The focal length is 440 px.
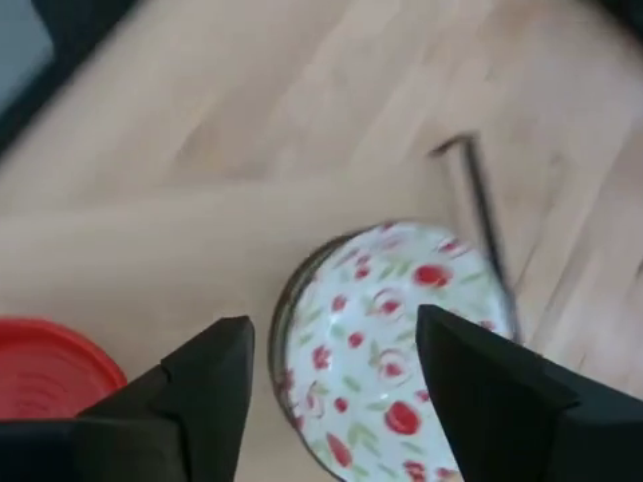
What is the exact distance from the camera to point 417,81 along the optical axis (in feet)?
1.597

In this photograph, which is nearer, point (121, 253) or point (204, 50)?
point (121, 253)

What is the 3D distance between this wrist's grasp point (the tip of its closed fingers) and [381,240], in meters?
0.113

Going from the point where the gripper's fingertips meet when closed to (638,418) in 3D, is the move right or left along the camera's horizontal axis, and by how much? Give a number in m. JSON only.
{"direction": "right", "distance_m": 0.034}

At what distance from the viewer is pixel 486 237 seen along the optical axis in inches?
19.30

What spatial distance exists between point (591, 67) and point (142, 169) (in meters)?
0.559

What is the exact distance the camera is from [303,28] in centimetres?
44.9

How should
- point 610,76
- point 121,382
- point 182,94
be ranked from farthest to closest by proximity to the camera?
point 610,76, point 182,94, point 121,382

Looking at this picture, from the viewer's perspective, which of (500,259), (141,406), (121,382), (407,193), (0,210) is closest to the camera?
(141,406)

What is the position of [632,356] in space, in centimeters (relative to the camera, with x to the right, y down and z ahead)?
(37.3, 14.0, 54.2)

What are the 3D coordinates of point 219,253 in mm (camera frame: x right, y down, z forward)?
(-61, 8, 254)

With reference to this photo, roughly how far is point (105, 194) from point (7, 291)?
17.3 centimetres

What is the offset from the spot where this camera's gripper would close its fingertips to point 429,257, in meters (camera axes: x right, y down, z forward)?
(0.052, -0.012, 0.116)

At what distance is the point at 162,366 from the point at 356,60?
45.2 cm

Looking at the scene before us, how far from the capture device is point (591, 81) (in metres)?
0.568

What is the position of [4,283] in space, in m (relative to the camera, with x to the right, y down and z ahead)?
(-0.167, 0.022, 0.215)

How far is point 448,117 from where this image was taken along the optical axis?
495 mm

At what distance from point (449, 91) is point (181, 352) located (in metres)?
0.491

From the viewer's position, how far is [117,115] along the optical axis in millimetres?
382

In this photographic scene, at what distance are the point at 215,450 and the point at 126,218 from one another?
0.197 m

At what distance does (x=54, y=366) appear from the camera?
193 mm

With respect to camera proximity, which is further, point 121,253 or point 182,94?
point 182,94

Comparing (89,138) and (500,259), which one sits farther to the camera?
(500,259)

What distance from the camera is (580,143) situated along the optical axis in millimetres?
552

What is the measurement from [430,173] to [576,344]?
0.348 m

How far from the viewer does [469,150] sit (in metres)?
0.497

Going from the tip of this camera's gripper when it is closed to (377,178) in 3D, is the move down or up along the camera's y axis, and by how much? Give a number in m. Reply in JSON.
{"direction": "up", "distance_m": 0.062}
